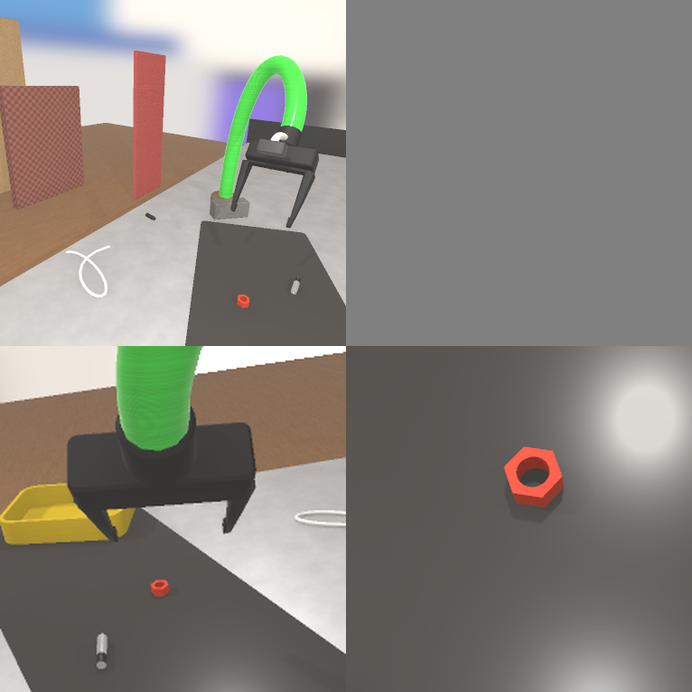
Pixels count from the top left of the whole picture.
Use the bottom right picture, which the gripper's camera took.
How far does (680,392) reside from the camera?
0.270 m

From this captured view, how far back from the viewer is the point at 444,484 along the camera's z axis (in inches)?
10.59

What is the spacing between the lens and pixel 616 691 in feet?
0.764

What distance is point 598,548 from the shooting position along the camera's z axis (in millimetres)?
252

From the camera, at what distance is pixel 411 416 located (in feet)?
0.924

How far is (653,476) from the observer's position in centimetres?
25.9

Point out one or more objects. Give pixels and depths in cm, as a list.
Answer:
- nut [528,463]: 26.1 cm

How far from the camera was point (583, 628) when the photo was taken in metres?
0.242

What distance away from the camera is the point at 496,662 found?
0.242 meters
